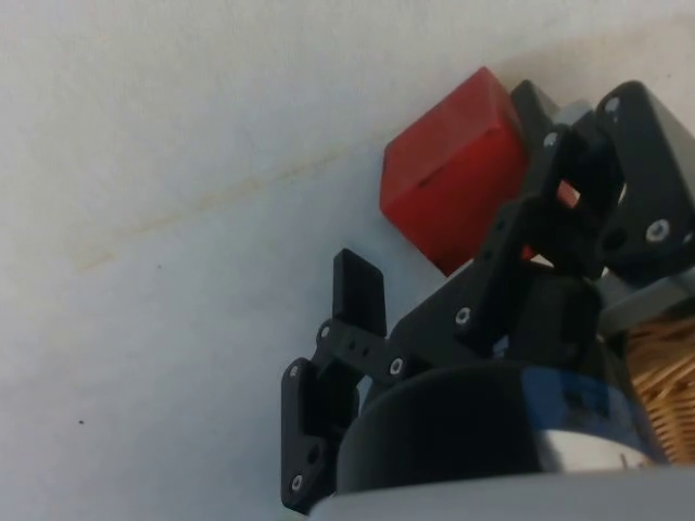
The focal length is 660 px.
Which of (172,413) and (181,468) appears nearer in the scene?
(172,413)

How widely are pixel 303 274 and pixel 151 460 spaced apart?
0.548ft

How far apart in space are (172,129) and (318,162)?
59 millimetres

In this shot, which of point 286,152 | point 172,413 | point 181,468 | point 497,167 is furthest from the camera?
point 181,468

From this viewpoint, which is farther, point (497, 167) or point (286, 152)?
point (286, 152)

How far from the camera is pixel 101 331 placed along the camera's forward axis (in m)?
0.329

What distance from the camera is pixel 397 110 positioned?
0.251 m

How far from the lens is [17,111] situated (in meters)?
0.264

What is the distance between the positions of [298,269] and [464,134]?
11.4 cm

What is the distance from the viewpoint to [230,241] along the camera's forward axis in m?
0.292

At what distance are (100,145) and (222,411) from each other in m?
0.157

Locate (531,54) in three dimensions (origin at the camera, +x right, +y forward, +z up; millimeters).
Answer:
(64, 236, 77)

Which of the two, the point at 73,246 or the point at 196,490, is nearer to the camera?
the point at 73,246

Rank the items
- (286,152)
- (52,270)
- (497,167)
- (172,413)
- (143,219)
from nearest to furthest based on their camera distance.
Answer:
(497,167) → (286,152) → (143,219) → (52,270) → (172,413)

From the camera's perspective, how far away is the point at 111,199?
0.284 meters

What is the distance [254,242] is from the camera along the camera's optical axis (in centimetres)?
29.1

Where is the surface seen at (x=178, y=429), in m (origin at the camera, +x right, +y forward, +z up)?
(-0.095, 0.367, -0.087)

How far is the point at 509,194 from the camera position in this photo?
21.1 centimetres

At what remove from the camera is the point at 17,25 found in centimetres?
24.4

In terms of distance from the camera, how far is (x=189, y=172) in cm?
27.3

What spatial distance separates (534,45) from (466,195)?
65mm

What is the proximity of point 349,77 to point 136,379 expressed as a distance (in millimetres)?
198

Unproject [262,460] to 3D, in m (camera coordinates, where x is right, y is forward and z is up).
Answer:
(-0.050, 0.378, -0.107)
